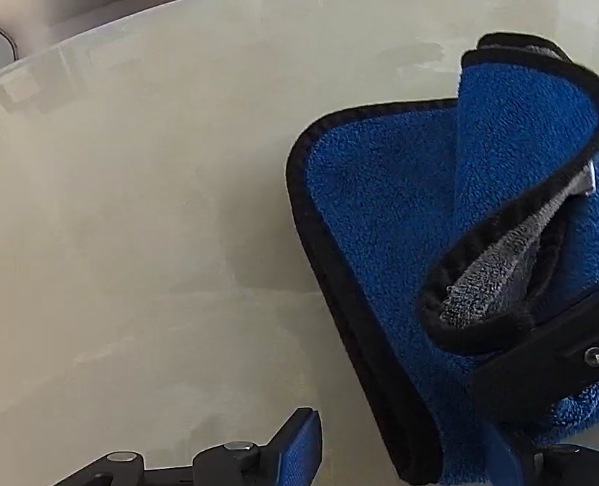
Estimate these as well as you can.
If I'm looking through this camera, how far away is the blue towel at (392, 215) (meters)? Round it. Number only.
0.23
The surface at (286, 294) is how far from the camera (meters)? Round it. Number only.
0.22
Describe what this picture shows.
A blue and grey cloth with black edging lies folded on a pale surface, with black gripper parts visible near the bottom and right of the view.
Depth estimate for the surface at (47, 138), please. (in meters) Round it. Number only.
0.35
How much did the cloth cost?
I can't tell the cloth's price from the photo.
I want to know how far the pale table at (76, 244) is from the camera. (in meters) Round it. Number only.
0.26
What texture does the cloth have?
Fluffy, like terry or plush
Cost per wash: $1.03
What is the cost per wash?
$1.03
